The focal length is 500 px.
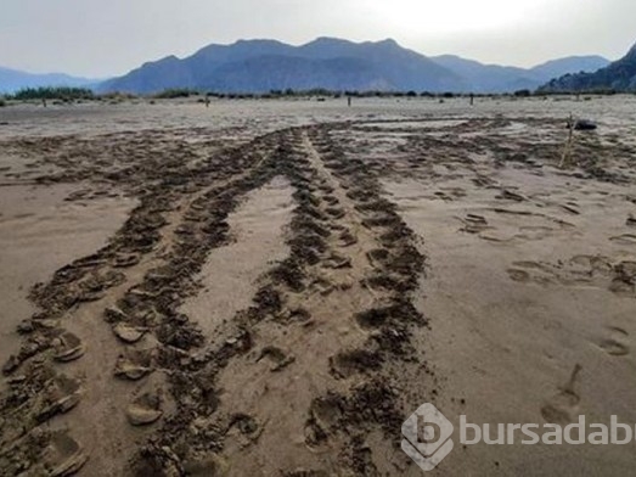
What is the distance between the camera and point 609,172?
816 centimetres

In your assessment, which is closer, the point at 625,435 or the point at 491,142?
the point at 625,435

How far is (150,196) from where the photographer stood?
6233 millimetres

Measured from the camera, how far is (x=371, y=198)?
245 inches

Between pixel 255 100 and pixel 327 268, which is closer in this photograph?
pixel 327 268

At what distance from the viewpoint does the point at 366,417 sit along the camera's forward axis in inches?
97.2

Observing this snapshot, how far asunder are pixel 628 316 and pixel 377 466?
7.49 feet

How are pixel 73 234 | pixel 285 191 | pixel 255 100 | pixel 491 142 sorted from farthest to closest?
pixel 255 100 → pixel 491 142 → pixel 285 191 → pixel 73 234

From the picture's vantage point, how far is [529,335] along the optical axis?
326cm

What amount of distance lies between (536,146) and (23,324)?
1051cm

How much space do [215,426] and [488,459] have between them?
4.10ft

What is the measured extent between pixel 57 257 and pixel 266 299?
2.05 meters

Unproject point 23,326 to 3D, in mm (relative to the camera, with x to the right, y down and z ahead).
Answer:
(-1922, 576, 3101)

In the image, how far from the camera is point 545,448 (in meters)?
2.36

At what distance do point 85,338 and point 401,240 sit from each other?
9.69 ft

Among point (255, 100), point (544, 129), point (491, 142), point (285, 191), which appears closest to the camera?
point (285, 191)

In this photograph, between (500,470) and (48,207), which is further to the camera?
(48,207)

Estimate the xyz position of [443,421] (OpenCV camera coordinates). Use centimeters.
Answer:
(60, 89, 247)

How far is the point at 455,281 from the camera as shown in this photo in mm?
3981

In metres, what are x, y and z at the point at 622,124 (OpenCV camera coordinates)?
(9.17, -3.45, 15.81)

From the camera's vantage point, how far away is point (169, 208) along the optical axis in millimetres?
5724

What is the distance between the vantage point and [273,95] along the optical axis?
36.1 m

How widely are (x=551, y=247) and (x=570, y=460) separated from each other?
280cm
